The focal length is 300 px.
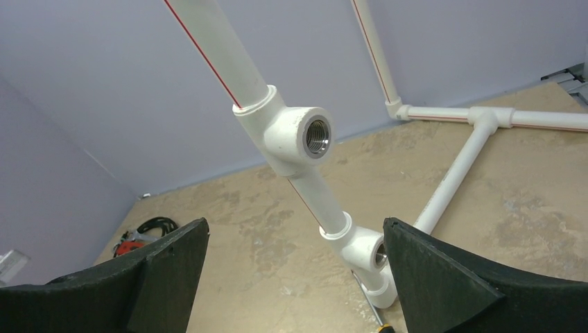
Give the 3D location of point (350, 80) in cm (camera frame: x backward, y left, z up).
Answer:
(-63.1, -10.6, 19.0)

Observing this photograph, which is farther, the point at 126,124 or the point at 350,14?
the point at 126,124

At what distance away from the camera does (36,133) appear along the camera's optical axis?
0.780 meters

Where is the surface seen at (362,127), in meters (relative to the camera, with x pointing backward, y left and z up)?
(-0.698, -0.146, 0.101)

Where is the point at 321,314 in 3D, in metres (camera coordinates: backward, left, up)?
(-0.420, -0.030, -0.201)

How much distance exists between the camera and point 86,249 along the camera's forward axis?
81.4cm

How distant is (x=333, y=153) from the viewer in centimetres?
67.1

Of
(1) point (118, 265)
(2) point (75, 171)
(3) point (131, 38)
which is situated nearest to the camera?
(1) point (118, 265)

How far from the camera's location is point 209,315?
1.661 feet

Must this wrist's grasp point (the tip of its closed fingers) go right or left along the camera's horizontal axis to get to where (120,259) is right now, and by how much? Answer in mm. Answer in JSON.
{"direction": "left", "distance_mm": 52}

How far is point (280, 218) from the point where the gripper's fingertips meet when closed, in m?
0.455

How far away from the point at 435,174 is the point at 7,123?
38.58 inches

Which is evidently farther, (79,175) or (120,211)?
(120,211)

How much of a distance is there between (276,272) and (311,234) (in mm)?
88

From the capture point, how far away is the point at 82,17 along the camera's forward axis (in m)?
0.618

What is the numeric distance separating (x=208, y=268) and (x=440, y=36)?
24.42 inches

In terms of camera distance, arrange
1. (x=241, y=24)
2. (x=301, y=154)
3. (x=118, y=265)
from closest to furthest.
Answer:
1. (x=118, y=265)
2. (x=301, y=154)
3. (x=241, y=24)

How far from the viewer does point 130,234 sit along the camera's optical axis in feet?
2.563

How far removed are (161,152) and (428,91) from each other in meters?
0.701

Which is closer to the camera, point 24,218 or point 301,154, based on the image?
point 301,154

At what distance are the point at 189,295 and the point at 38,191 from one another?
88.1cm

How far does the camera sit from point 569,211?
37.1cm

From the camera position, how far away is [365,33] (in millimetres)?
541

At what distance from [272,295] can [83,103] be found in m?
0.699

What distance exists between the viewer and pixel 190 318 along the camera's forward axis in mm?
519

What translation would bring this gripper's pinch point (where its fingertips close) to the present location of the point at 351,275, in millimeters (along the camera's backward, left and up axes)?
(-295, -78, -127)

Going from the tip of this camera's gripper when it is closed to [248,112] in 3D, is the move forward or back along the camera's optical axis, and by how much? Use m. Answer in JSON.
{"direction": "forward", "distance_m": 0.046}
